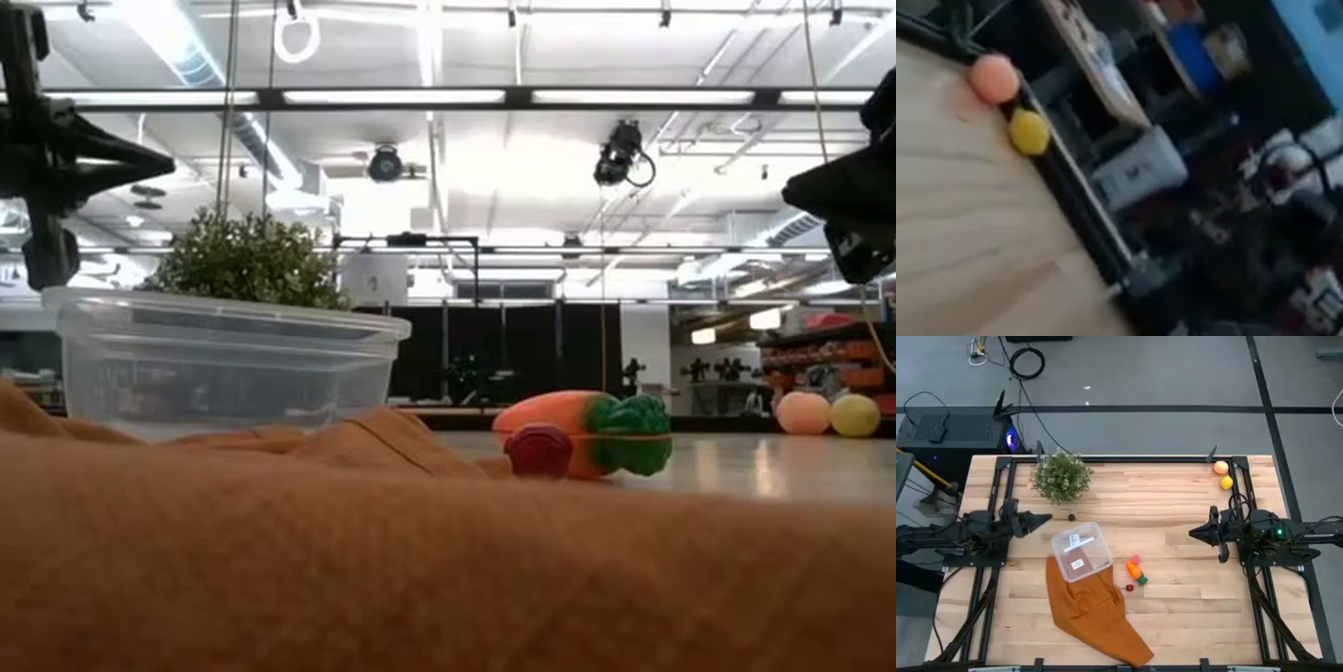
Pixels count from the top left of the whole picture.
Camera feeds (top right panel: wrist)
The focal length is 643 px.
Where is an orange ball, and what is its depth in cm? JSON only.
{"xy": [994, 79], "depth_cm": 70.4}
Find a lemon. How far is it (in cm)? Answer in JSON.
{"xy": [1027, 131], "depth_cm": 73.3}
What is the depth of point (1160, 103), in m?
4.58
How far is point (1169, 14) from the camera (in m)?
4.52
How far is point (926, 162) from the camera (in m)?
0.51
